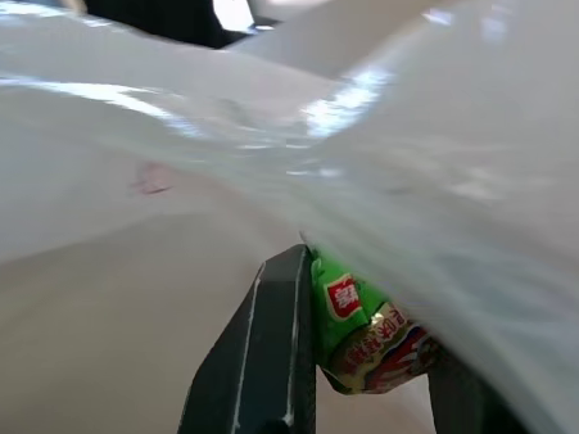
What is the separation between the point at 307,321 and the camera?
0.068 metres

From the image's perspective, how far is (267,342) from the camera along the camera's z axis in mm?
65

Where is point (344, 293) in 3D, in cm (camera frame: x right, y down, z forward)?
(0.8, 1.1, 7.2)

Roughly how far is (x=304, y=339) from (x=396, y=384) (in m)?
0.020

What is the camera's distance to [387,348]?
0.229 feet

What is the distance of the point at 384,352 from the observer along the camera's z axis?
7.0 cm

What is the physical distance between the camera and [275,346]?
0.211ft

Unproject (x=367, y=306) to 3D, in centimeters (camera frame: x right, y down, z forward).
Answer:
(1.1, 1.3, 7.1)

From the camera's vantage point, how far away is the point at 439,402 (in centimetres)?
7.4

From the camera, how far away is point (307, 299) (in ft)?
0.232

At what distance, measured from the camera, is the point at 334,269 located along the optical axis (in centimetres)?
7.3
